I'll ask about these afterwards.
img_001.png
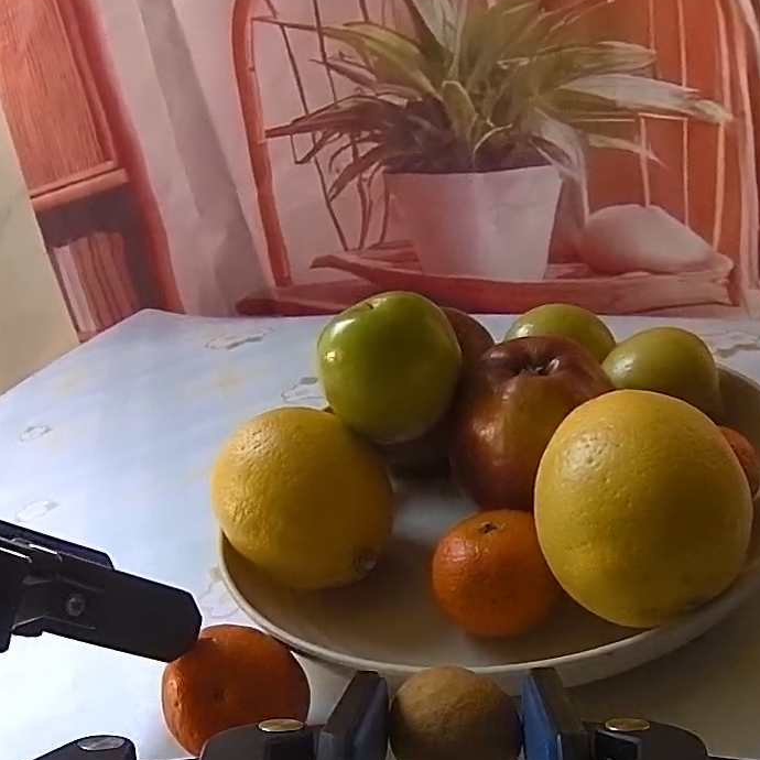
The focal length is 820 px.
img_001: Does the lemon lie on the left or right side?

right

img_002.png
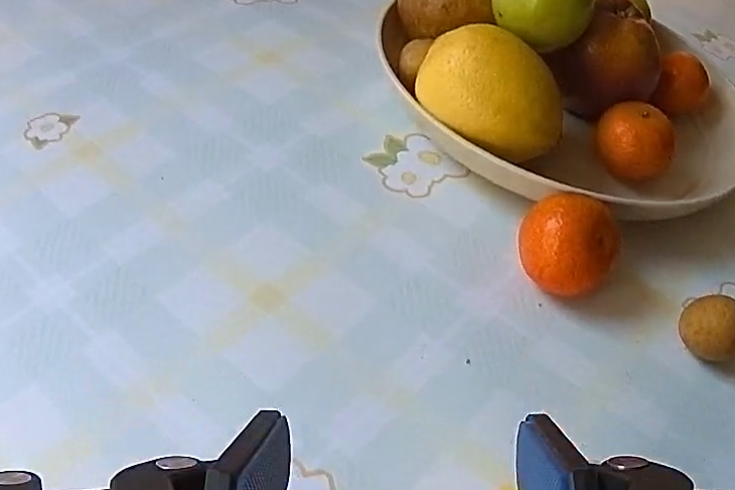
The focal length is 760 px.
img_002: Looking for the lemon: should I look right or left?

right

